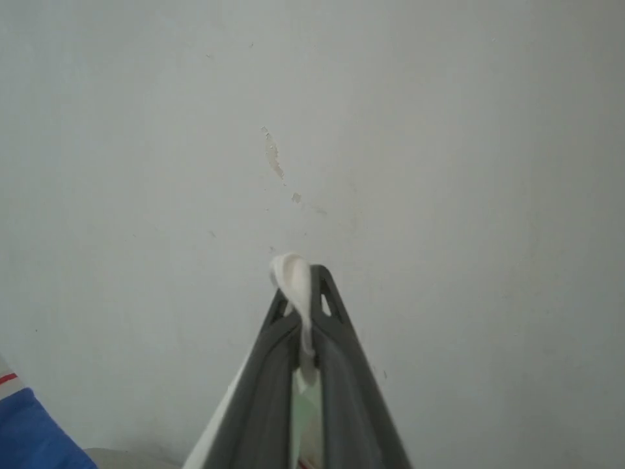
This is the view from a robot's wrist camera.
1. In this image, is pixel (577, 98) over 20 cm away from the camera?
Yep.
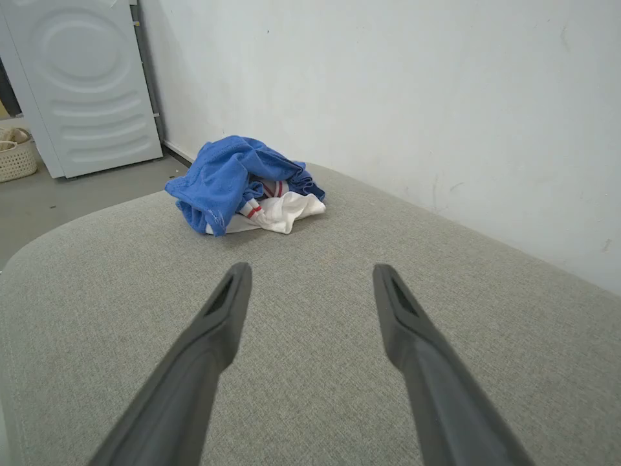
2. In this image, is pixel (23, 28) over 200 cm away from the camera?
Nope.
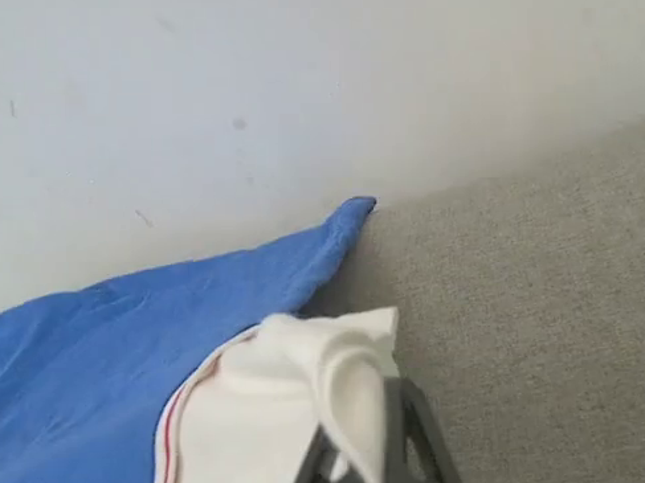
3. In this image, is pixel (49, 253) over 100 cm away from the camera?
Nope.
